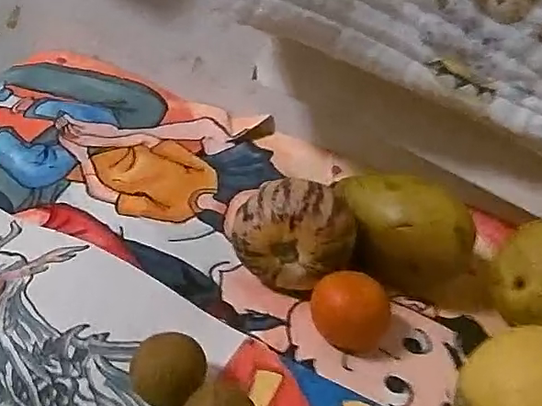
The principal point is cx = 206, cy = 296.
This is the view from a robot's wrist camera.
> so where's the round yellow lemon relative to the camera? x, y, z please, in mm, axes x right, y down, z forward.
(116, 38, 220)
> position of the small orange mandarin wrt camera, x right, y down, z forward, units mm?
(61, 7, 274)
> Report x, y, z in mm for the green mango, relative to the camera, with axes x right, y down, z forward.
(92, -26, 293)
